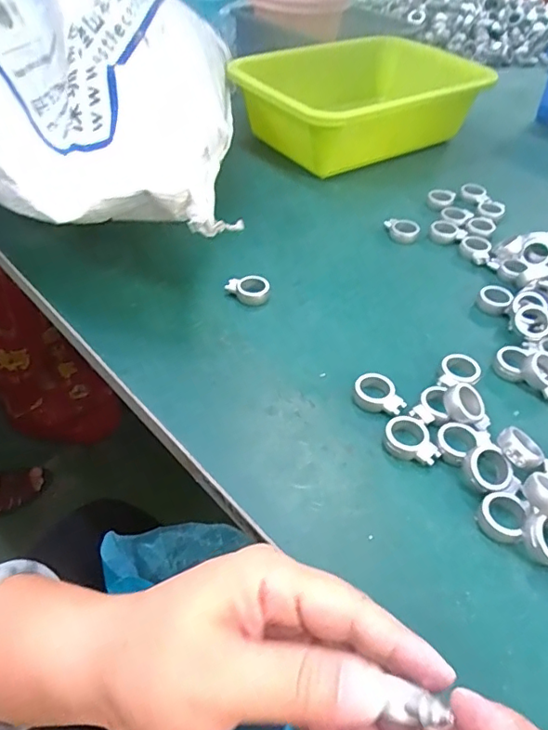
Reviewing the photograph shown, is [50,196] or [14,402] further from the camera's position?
[14,402]

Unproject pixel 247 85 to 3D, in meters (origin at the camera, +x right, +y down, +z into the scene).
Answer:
(-0.029, -0.306, 0.575)

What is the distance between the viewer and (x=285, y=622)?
19.1 cm

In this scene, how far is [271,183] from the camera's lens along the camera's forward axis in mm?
542

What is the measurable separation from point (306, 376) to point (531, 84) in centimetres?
72.0

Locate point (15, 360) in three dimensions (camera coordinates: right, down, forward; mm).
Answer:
(-455, -7, 921)

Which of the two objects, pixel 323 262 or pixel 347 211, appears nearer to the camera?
pixel 323 262

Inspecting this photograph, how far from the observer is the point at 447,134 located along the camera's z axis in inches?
24.11

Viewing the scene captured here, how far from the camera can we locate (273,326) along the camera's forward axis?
1.274 ft

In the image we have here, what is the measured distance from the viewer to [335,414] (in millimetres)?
334

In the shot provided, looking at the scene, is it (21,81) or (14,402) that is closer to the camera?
(21,81)

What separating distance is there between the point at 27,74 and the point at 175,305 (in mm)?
222

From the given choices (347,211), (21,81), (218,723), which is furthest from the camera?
(347,211)

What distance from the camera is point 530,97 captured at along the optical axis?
75.2 cm

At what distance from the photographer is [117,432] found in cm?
115.2

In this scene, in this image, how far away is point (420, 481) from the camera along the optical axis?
11.82 inches

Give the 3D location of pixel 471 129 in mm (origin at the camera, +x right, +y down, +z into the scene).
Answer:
(250, -298, 663)

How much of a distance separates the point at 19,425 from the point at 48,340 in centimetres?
18.9

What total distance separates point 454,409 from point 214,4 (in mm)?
834

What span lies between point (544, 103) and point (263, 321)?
55.7 cm

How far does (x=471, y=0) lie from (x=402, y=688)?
3.413 feet

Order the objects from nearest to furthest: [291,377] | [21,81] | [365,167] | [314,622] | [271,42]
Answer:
[314,622]
[291,377]
[21,81]
[365,167]
[271,42]

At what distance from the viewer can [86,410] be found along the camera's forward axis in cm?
113.3
